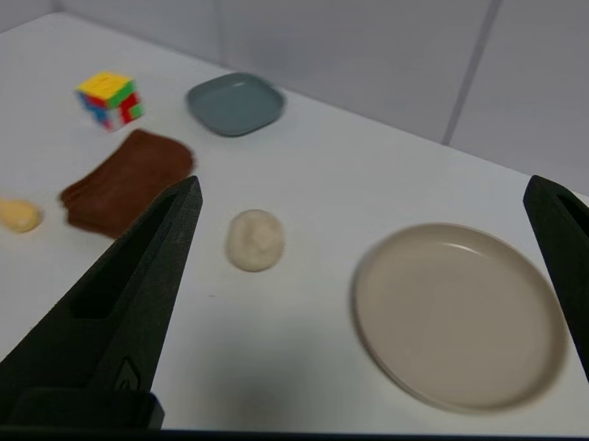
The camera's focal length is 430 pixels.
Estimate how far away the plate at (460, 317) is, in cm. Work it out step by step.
Actual span: about 20.7 cm
Edge pixels: (382, 241), (536, 396)
Span in pixels = sqrt((536 - 382)^2 + (396 - 241)^2) = 218 px
Depth = focal length * actual span / span in pixels = 430 * 20.7 / 218 = 40.8 cm
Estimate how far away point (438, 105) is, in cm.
61.3
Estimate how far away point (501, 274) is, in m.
0.48
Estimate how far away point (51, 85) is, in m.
0.67
